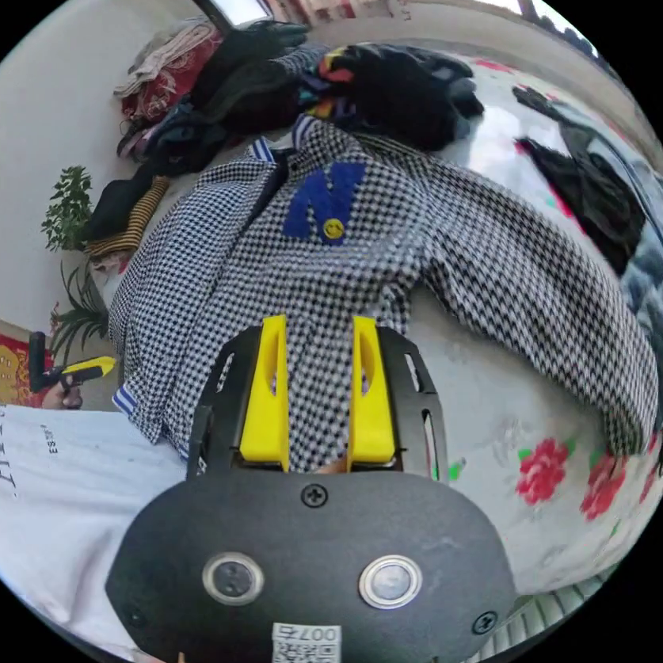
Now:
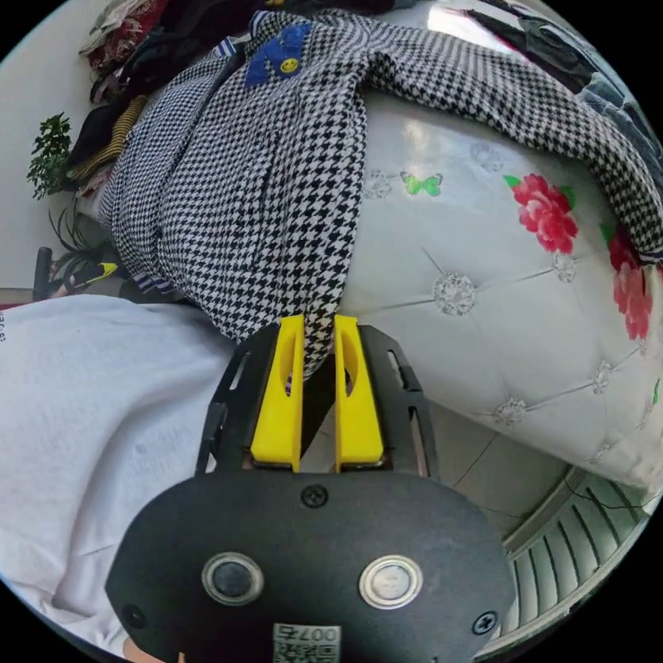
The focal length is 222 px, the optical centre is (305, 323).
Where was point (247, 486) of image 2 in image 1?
on the gripper
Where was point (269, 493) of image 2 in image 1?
on the gripper
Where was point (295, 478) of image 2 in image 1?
on the gripper
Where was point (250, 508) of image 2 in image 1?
on the gripper
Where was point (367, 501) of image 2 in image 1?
on the gripper
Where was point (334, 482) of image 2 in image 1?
on the gripper
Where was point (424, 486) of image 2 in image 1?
on the gripper
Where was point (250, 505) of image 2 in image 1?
on the gripper
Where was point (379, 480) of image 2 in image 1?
on the gripper
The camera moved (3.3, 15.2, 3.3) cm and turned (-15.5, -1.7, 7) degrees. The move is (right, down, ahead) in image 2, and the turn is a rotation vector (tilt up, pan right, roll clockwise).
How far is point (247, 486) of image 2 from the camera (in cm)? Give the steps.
Same point in image 1: it moves with the camera, so can't triangulate
Estimated depth: about 4.5 cm
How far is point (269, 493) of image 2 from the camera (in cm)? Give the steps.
Same point in image 1: it moves with the camera, so can't triangulate
Estimated depth: about 4.4 cm
